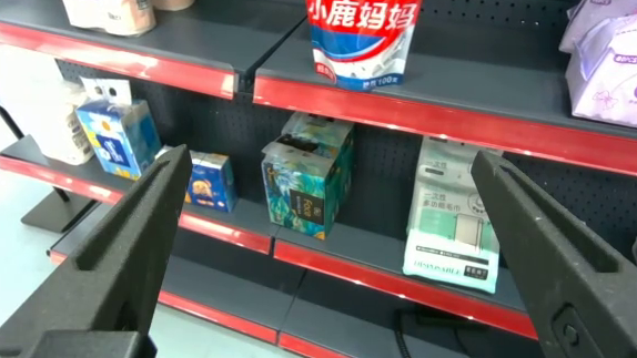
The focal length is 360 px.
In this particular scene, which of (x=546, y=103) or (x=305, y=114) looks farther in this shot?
(x=305, y=114)

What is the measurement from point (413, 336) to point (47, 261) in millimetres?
1184

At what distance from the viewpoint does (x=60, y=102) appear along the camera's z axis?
797mm

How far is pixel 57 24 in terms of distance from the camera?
603mm

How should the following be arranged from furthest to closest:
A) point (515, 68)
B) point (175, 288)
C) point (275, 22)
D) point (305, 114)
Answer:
point (175, 288), point (305, 114), point (275, 22), point (515, 68)

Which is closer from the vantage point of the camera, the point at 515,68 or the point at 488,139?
the point at 488,139

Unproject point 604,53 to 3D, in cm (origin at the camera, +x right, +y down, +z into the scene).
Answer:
(30.6, -13.4, 39.9)

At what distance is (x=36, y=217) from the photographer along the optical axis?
4.218ft

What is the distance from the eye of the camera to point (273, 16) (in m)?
0.67

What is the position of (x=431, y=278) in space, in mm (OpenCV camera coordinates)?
(212, 189, 695)

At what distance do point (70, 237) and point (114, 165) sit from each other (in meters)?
0.45

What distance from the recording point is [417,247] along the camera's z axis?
0.71 m

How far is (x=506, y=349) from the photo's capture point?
3.157 ft

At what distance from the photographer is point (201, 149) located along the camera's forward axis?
3.080 feet

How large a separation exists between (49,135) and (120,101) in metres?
0.23

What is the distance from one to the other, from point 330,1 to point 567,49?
1.173 feet

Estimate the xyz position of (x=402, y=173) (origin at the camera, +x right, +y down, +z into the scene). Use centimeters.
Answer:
(20.4, -1.3, 89.8)

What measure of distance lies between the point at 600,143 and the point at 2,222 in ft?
5.61

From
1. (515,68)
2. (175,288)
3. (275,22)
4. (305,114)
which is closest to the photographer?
(515,68)

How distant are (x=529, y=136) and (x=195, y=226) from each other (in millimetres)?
655

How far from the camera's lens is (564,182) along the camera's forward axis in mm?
780

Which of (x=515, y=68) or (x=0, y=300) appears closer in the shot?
(x=515, y=68)

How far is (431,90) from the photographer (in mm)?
482
